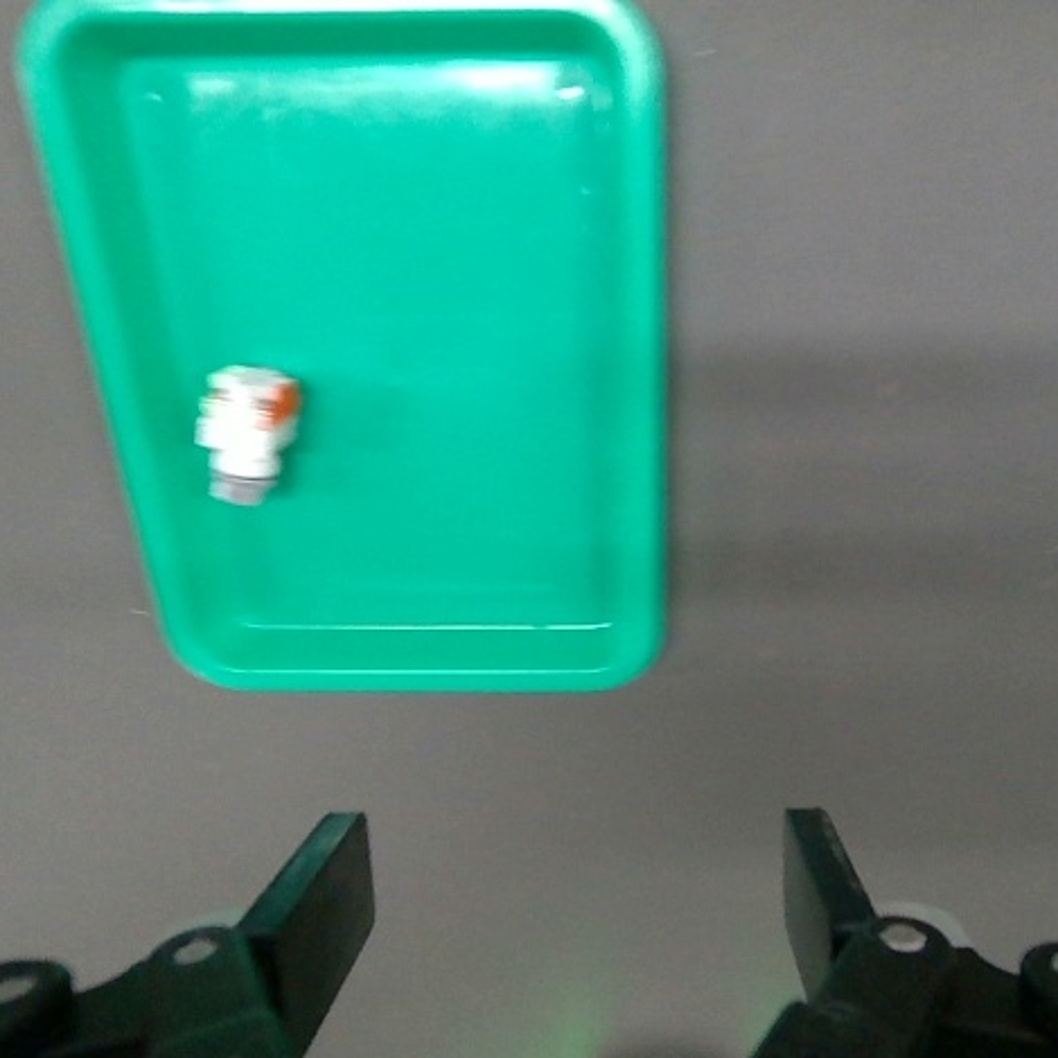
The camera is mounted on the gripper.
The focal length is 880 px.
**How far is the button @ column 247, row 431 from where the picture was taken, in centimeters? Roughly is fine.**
41 centimeters

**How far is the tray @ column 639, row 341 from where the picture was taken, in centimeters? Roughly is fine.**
40 centimeters

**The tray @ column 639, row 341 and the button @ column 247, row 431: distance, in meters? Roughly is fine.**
0.19 meters

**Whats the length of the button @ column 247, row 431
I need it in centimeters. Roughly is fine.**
7 centimeters

